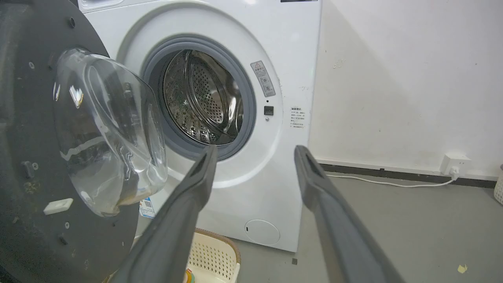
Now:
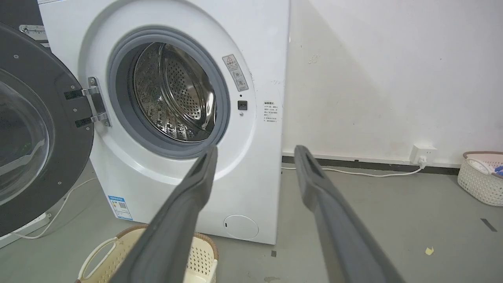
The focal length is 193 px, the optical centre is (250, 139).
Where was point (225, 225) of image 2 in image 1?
[246, 229]
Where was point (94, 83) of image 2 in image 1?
[129, 88]
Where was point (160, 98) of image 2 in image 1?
[185, 102]
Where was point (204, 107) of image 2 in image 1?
[227, 111]
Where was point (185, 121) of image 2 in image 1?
[208, 124]
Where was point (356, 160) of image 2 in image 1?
[381, 169]
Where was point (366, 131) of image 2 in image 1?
[392, 139]
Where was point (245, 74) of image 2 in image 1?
[273, 80]
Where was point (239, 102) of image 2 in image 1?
[265, 107]
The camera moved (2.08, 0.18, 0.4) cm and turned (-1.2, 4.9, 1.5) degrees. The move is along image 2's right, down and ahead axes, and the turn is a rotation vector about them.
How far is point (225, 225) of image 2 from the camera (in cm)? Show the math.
Match in image 1: (246, 229)
Lens distortion: small
With the camera's turn undone = (246, 229) rotated by (1.2, -4.9, -1.5) degrees = (232, 225)
Disparity in x = 232 - 225 = 7 px, too small to triangulate
Depth ≈ 61.2 cm
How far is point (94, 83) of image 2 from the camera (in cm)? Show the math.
Match in image 1: (129, 88)
Lens distortion: small
With the camera's turn undone = (129, 88) rotated by (1.2, -4.9, -1.5) degrees = (102, 84)
Disparity in x = 102 - 94 = 8 px, too small to triangulate
Depth ≈ 50.2 cm
